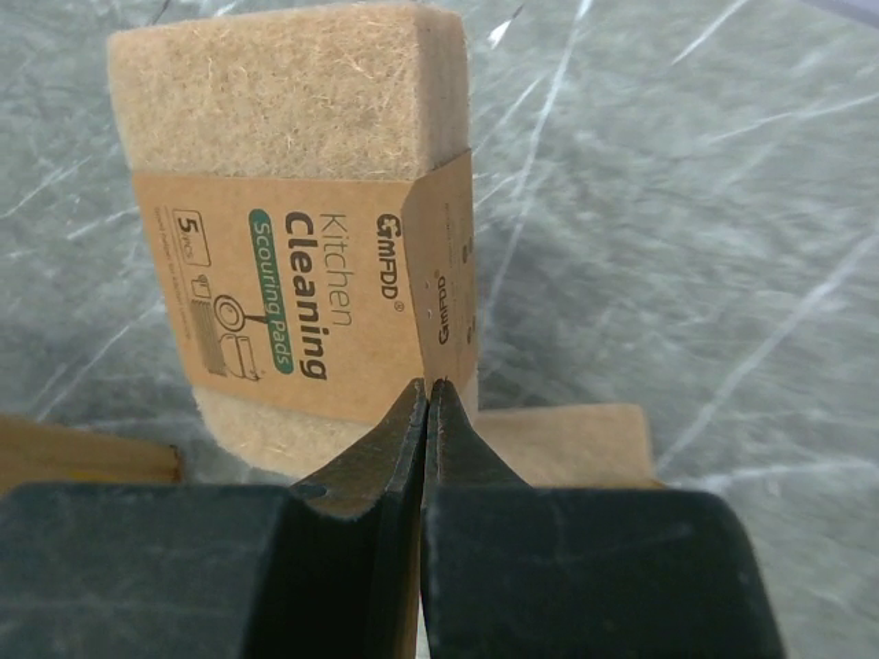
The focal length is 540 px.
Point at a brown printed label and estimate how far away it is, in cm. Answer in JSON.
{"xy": [319, 294], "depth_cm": 15.3}
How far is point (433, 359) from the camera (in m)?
0.16
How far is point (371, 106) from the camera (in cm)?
13.0
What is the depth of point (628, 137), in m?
0.32
